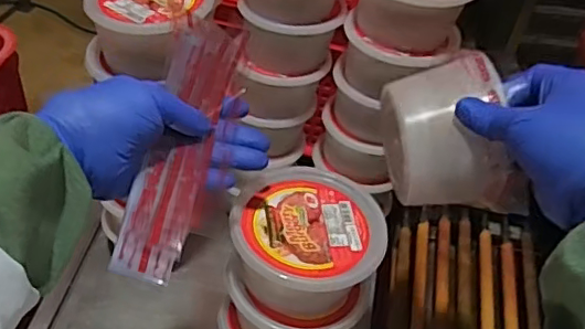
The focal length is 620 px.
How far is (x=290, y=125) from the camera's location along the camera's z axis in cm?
77.3

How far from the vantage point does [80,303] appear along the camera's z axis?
2.422 feet

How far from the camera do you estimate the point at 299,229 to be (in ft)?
1.591

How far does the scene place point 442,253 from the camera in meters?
0.803

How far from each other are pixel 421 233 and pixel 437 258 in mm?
48

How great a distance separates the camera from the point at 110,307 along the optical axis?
740 millimetres

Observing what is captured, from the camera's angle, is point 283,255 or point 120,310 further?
point 120,310

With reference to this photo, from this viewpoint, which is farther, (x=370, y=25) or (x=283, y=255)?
(x=370, y=25)

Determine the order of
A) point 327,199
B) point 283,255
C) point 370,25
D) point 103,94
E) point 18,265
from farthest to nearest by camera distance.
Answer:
point 370,25 → point 327,199 → point 283,255 → point 103,94 → point 18,265

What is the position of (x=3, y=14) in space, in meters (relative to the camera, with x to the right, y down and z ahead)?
(-1.164, -0.605, 2.419)

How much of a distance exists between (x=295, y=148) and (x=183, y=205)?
414 millimetres

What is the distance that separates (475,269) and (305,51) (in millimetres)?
338

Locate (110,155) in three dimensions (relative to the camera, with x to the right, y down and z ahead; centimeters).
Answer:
(-11.6, -0.6, 38.6)

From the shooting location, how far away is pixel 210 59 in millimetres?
480

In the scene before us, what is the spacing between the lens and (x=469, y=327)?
2.401 feet

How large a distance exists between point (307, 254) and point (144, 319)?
35.7cm

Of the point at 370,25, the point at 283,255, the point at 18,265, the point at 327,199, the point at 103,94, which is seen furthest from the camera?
the point at 370,25

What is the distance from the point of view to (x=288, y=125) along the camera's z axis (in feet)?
2.533

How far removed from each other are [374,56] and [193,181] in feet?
1.013

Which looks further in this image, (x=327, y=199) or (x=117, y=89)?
(x=327, y=199)

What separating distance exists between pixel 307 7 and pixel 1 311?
0.478 meters

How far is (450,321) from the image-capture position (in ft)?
2.362

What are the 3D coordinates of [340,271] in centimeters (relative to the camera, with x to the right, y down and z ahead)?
(3.3, 7.9, 46.3)
